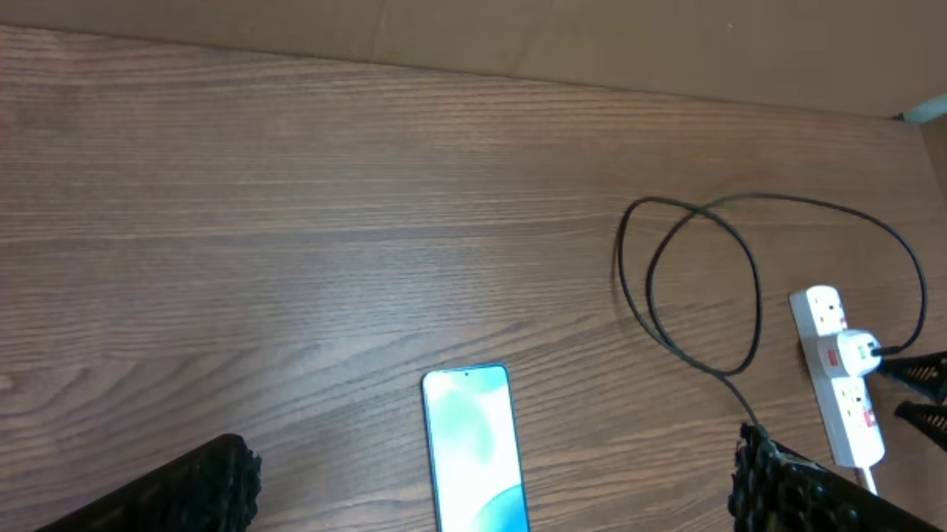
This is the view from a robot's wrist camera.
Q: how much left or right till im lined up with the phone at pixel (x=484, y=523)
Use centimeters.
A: 1.3 cm to the left.
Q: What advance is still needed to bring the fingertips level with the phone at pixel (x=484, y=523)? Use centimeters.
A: 20.9 cm.
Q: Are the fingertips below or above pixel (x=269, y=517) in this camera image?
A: Above.
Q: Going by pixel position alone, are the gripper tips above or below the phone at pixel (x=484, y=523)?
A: Above.
